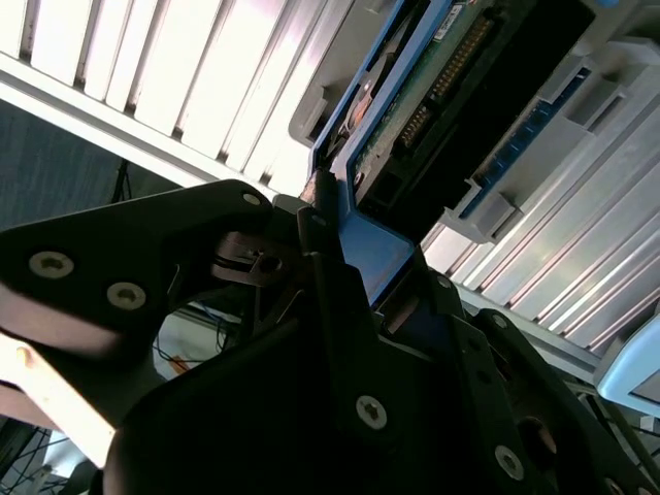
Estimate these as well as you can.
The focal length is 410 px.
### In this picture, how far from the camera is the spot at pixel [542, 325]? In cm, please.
43.4

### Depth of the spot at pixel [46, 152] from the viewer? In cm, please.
120.1

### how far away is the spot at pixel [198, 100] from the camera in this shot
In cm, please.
32.0

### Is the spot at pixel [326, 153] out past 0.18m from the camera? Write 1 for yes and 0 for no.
1

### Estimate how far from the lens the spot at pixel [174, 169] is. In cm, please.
34.8

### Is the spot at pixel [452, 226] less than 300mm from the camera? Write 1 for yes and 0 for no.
0

